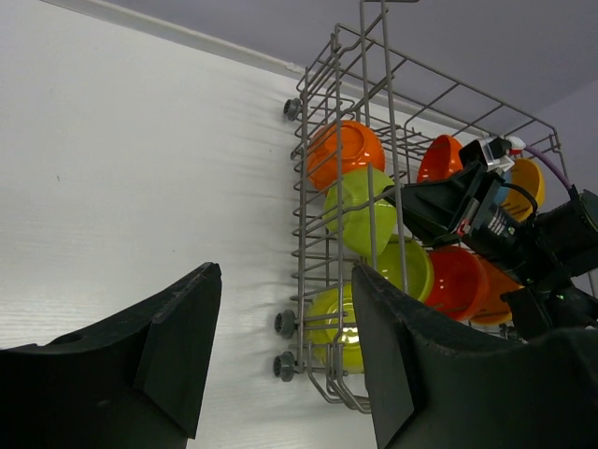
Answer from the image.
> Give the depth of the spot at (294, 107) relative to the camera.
55.9 centimetres.
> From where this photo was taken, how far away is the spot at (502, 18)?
55.8 centimetres.
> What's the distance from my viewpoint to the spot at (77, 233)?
40.2 centimetres.
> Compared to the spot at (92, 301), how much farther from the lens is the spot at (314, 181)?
12.1 centimetres.
